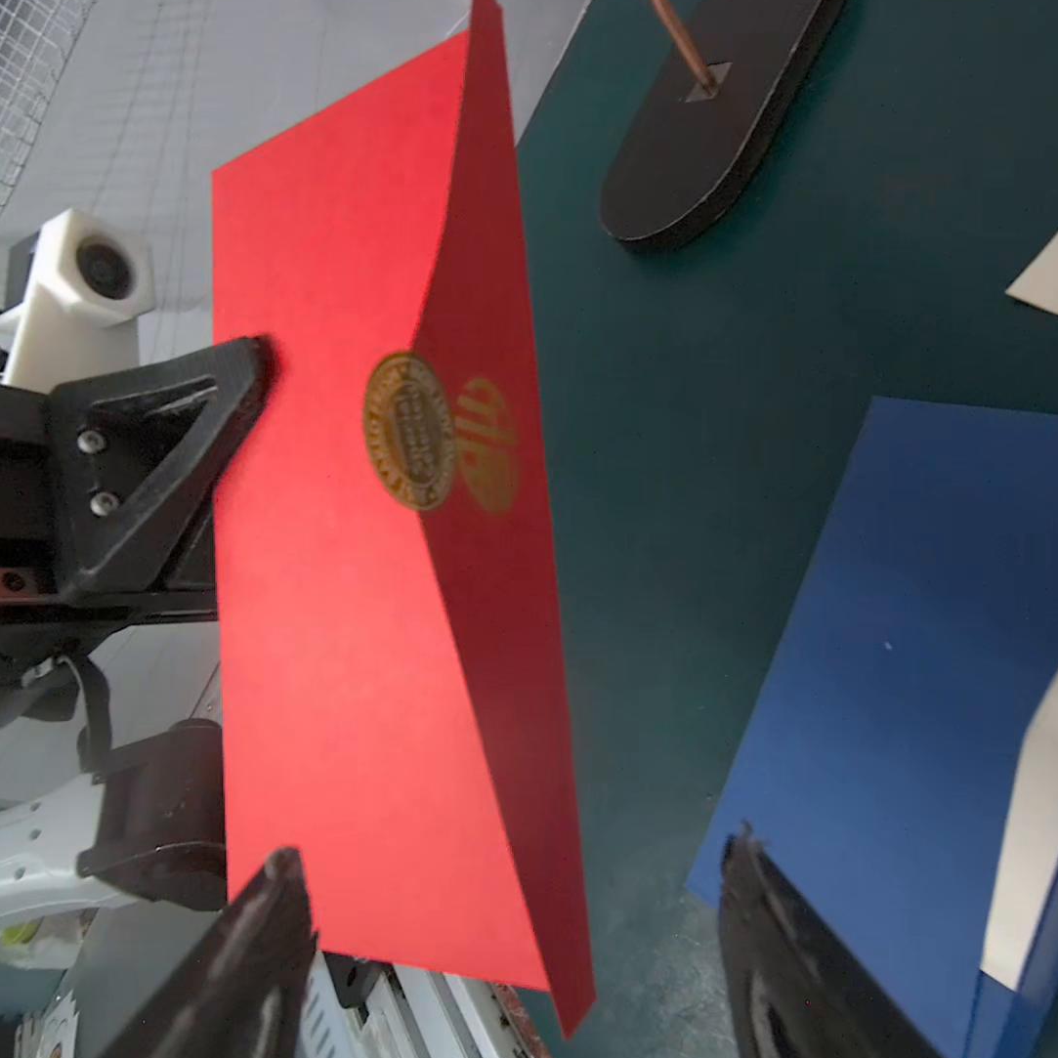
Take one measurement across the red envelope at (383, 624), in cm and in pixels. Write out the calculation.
Actual span: about 20.6 cm
Edge pixels: (335, 105), (415, 965)
Span in pixels = sqrt((415 - 335)^2 + (965 - 105)^2) = 864 px
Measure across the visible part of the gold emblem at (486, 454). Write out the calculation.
Actual span: about 2.8 cm
Edge pixels: (481, 377), (491, 513)
Span in pixels = sqrt((491 - 481)^2 + (513 - 377)^2) = 136 px
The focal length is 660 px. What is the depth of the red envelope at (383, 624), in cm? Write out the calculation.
Depth = focal length * actual span / span in pixels = 660 * 20.6 / 864 = 15.7 cm
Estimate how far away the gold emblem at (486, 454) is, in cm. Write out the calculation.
Depth = focal length * actual span / span in pixels = 660 * 2.8 / 136 = 13.6 cm
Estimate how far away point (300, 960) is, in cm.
9.0
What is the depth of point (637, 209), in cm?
43.6
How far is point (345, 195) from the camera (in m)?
0.175
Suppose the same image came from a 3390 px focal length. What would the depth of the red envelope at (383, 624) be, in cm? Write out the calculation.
Depth = focal length * actual span / span in pixels = 3390 * 20.6 / 864 = 80.8 cm
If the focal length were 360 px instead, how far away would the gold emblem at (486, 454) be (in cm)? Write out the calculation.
Depth = focal length * actual span / span in pixels = 360 * 2.8 / 136 = 7.4 cm
